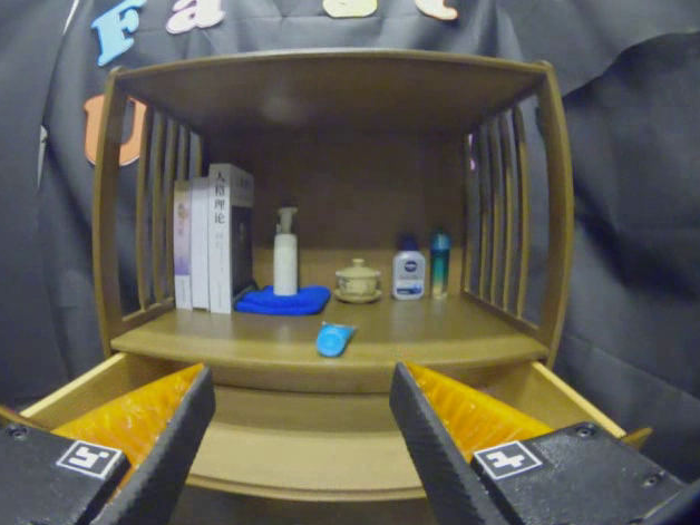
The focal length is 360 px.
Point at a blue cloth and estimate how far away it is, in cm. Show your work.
Location: (258, 302)
Opposite edges: (239, 300), (327, 300)
Apparent size = 327 − 239 = 88 px
Physical size ≈ 14.9 cm
Distance = focal length × physical size ÷ apparent size = 360 × 14.9 ÷ 88 = 61.0 cm
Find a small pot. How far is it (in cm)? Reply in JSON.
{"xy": [357, 280], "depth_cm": 62.5}
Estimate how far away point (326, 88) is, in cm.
45.1
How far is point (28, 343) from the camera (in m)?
0.786
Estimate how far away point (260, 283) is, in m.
0.716
